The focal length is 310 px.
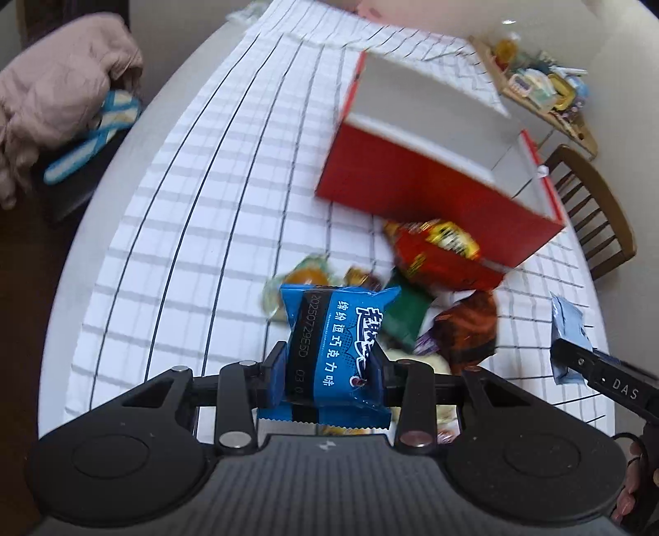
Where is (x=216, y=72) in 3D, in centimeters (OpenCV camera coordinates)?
(-18.8, -34.6, 42.2)

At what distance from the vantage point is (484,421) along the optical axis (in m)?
0.062

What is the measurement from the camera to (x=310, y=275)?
0.839 ft

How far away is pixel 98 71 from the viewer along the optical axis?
53.3 centimetres

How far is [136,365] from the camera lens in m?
0.211

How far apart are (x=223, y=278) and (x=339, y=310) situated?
15.5 centimetres

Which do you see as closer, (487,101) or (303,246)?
(303,246)

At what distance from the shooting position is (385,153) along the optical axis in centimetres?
26.1

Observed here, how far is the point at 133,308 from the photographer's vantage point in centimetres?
23.1

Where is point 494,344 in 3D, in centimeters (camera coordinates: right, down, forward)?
(15.0, 6.2, 24.1)

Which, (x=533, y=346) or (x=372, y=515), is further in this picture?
(x=533, y=346)

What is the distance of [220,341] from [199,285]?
54mm

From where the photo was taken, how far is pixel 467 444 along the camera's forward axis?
5.4cm

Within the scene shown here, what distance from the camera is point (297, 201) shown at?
1.076 ft

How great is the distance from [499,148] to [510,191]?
88 mm

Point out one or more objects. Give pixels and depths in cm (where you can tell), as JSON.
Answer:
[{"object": "red-yellow bag", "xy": [440, 251], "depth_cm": 25.4}, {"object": "checked cloth", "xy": [231, 173], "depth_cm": 32.4}, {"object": "pink jacket", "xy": [49, 95]}, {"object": "green packet", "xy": [406, 315], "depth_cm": 26.8}, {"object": "dark blue snack packet", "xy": [333, 342], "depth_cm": 13.9}, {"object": "brown foil bag", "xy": [467, 330], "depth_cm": 23.5}]

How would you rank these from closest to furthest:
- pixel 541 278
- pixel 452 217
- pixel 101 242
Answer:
pixel 101 242
pixel 452 217
pixel 541 278

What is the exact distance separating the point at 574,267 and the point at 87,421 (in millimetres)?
634
